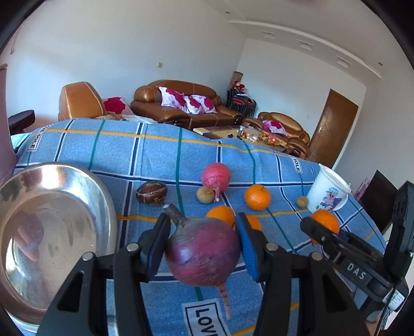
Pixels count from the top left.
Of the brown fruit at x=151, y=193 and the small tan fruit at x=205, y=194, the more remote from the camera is the small tan fruit.
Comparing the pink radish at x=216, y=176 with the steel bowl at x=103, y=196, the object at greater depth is the pink radish.
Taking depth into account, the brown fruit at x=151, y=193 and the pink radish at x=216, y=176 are 10.2 cm apart.
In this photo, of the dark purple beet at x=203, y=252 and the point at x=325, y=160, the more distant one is the point at x=325, y=160.
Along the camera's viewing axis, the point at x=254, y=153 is 33.6 cm out.
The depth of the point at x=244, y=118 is 363.0 cm.
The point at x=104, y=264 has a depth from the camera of 6.2 cm.
